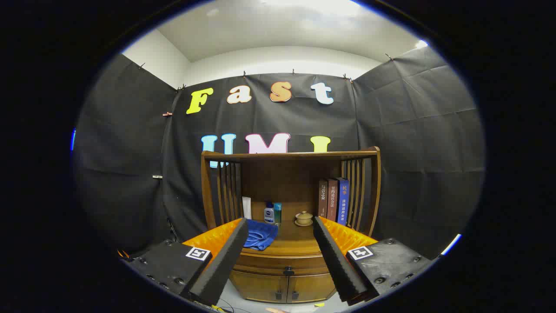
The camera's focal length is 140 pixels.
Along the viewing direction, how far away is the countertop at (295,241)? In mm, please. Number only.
462
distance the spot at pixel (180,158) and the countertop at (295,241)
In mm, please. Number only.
1135
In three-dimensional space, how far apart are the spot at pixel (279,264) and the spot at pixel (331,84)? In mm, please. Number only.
1444
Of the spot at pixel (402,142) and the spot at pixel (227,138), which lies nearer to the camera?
spot at pixel (402,142)
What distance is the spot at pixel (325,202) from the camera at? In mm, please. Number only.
524
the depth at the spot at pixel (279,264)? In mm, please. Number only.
368
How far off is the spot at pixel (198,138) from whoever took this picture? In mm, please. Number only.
1025
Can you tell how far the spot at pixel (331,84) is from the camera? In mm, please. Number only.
1030
